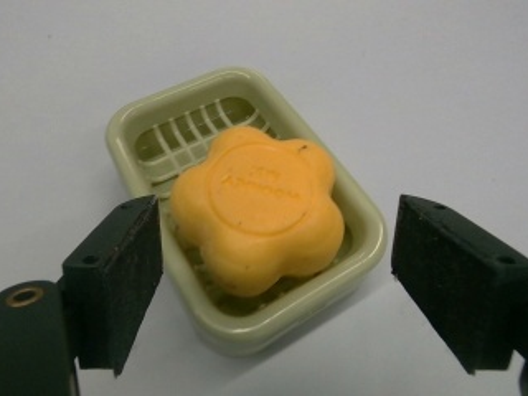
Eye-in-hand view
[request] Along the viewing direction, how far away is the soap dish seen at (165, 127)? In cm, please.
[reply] 18.3 cm.
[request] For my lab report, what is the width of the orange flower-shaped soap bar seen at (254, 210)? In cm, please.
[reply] 6.4 cm wide.
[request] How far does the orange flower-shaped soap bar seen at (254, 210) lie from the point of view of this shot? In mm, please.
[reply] It's roughly 124 mm from the lens.
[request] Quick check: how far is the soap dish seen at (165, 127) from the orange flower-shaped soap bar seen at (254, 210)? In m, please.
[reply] Roughly 0.084 m in a straight line.
